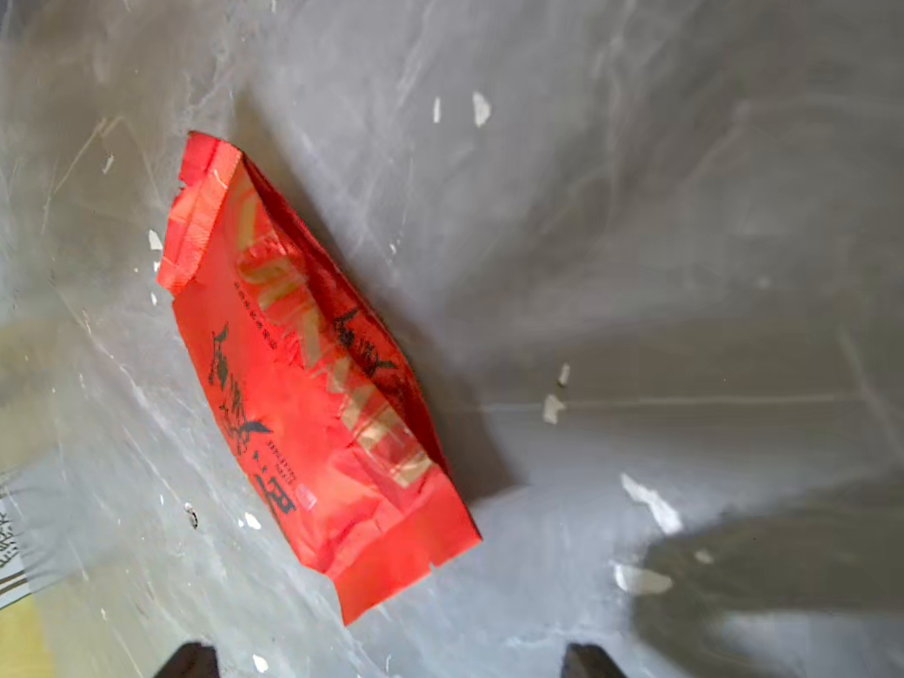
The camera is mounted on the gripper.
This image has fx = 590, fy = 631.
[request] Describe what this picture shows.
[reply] A shiny red packet with black and gold printing lies on a scuffed grey surface, with part of a yellow and white printed item at the left edge.
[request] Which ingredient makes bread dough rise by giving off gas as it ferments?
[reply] Yeast
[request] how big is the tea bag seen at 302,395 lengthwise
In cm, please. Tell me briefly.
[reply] About 10.3 cm, I think.
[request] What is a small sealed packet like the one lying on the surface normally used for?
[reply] It normally holds a small portion of something, such as tea or a snack, and keeps it fresh.
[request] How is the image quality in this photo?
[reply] The picture is a little soft and smeared, with uneven light and some soft shadows.
